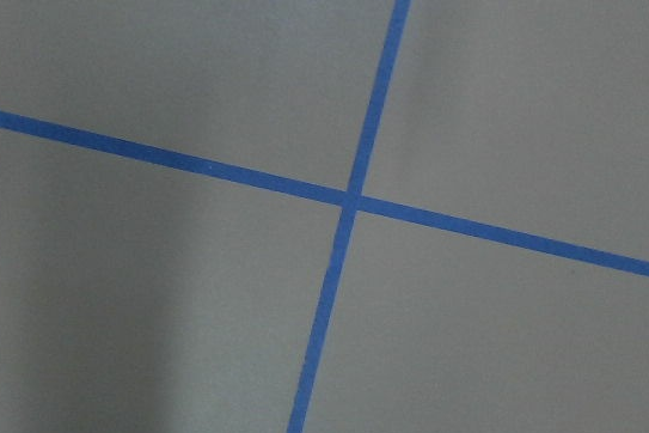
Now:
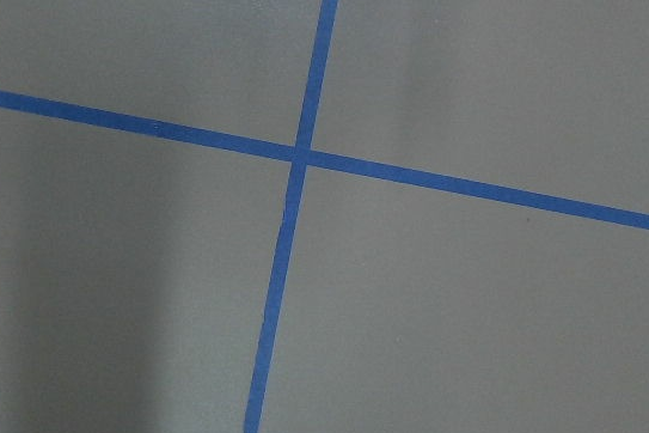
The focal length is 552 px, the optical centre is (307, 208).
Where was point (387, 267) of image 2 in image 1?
[430, 314]
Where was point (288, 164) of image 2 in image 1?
[338, 208]
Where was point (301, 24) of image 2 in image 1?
[359, 70]
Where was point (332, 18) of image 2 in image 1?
[390, 65]
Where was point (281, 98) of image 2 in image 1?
[335, 143]
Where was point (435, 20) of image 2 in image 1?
[492, 72]
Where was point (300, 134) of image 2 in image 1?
[352, 179]
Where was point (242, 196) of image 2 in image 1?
[290, 238]
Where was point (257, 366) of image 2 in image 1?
[296, 406]
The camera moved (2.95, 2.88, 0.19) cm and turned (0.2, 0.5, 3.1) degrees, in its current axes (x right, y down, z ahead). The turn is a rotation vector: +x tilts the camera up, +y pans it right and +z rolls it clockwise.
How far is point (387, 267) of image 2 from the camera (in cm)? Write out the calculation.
Same point in image 1: (430, 314)
Lens distortion: small
Corrected for the turn = (430, 314) rotated by (-0.2, -0.5, -3.1) degrees = (431, 309)
Shift in x = 431 - 387 = 44 px
Pixels from centre = 431 - 307 = 124 px
Depth = (focal length * move right - pixels from centre * move ahead) / shift = (552 * 2.95 - 124 * 0.19) / 44 = (1628.4 - 23.56) / 44 = 1604.84 / 44 = 36.5 cm
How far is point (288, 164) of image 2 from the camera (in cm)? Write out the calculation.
Same point in image 1: (338, 208)
Lens distortion: small
Corrected for the turn = (338, 208) rotated by (-0.2, -0.5, -3.1) degrees = (333, 208)
Shift in x = 333 - 288 = 45 px
Pixels from centre = 333 - 307 = 26 px
Depth = (focal length * move right - pixels from centre * move ahead) / shift = (552 * 2.95 - 26 * 0.19) / 45 = (1628.4 - 4.94) / 45 = 1623.46 / 45 = 36.1 cm
